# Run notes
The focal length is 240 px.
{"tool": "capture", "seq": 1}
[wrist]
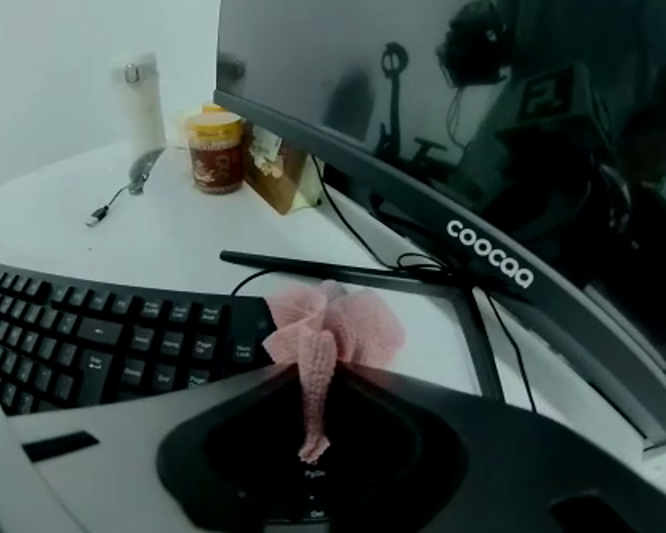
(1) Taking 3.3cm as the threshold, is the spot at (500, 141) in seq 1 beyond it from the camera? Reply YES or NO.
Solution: YES.
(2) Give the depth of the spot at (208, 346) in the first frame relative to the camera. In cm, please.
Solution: Around 12.2cm.
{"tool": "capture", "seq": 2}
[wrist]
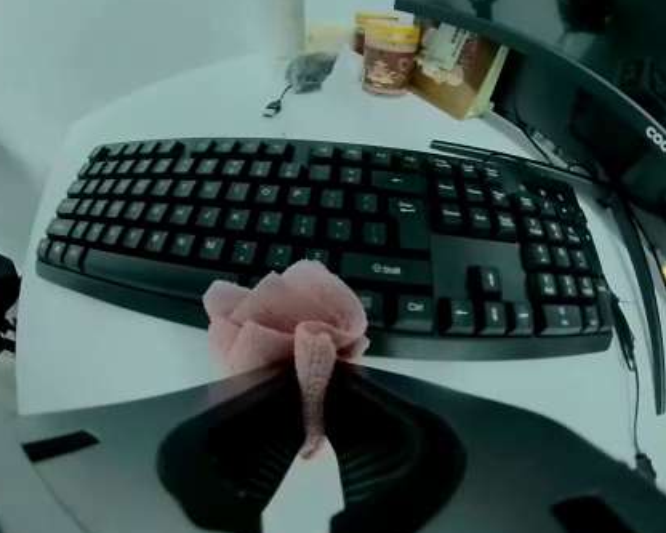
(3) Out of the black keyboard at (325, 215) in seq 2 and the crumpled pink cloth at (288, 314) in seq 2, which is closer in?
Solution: The crumpled pink cloth.
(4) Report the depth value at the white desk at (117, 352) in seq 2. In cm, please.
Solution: Around 10.8cm.
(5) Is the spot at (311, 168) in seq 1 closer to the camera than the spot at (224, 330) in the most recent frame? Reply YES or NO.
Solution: NO.
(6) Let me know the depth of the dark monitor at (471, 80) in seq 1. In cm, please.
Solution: Around 7.4cm.
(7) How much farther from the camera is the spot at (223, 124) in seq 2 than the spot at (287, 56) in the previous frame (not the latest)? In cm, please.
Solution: 10.1cm.
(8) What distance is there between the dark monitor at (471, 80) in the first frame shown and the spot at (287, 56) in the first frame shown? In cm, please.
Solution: Around 12.5cm.
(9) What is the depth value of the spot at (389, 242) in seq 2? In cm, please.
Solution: Around 12.6cm.
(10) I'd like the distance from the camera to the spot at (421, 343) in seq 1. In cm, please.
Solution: Around 18.6cm.
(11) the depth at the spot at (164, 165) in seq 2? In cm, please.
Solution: Around 13.9cm.
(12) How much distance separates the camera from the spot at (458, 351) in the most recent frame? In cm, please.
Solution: Around 11.4cm.
